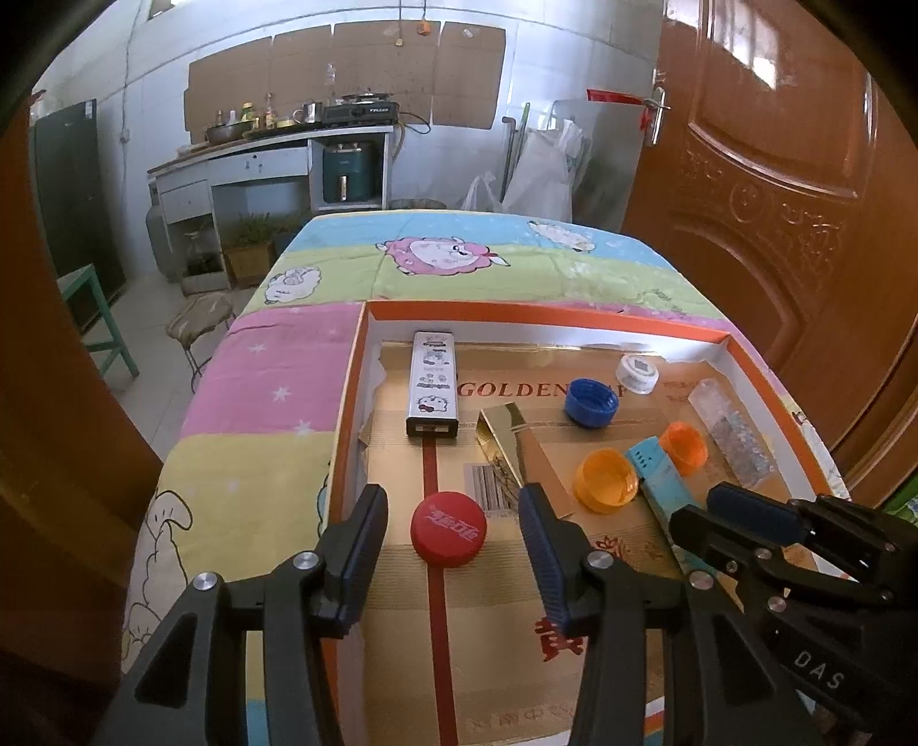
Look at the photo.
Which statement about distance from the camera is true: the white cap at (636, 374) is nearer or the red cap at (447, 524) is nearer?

the red cap is nearer

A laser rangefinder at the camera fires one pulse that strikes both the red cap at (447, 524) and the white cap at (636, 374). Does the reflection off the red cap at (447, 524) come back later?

no

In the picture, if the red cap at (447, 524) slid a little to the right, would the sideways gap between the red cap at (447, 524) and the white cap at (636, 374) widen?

no

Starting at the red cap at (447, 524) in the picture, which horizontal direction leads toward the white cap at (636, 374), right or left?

right

